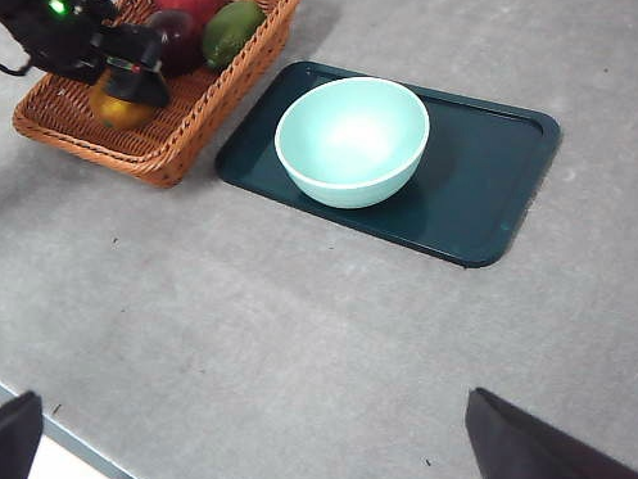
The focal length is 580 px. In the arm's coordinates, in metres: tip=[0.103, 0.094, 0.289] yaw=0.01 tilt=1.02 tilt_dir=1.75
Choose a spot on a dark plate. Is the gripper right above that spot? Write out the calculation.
Dark plate: at (475, 206)
Spot straight below the gripper: below the image
Offset right in the image ≈ 0.110 m
Offset up in the image ≈ 0.262 m
Image right, in the arm's axes = (cos(yaw), sin(yaw)) = (cos(0.01), sin(0.01)) = (1.000, 0.010)
Image up, in the arm's axes = (-sin(yaw), cos(yaw)) = (-0.010, 1.000)
Move = offset right * image right + offset up * image up = 0.110 * (1.000, 0.010) + 0.262 * (-0.010, 1.000) = (0.107, 0.263) m
Target = tip + move = (0.103, 0.094) + (0.107, 0.263) = (0.210, 0.357) m
Distance to move = sqrt(0.107^2 + 0.263^2) = 0.284 m
Lined up (within 0.02 m)? 0.284 >= 0.02, so no
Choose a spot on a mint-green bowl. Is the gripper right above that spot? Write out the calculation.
Mint-green bowl: at (352, 139)
Spot straight below the gripper: below the image
Offset right in the image ≈ 0.022 m
Offset up in the image ≈ 0.342 m
Image right, in the arm's axes = (cos(yaw), sin(yaw)) = (cos(0.01), sin(0.01)) = (1.000, 0.010)
Image up, in the arm's axes = (-sin(yaw), cos(yaw)) = (-0.010, 1.000)
Move = offset right * image right + offset up * image up = 0.022 * (1.000, 0.010) + 0.342 * (-0.010, 1.000) = (0.019, 0.342) m
Target = tip + move = (0.103, 0.094) + (0.019, 0.342) = (0.122, 0.436) m
Distance to move = sqrt(0.019^2 + 0.342^2) = 0.343 m
Lined up (within 0.02 m)? 0.343 >= 0.02, so no
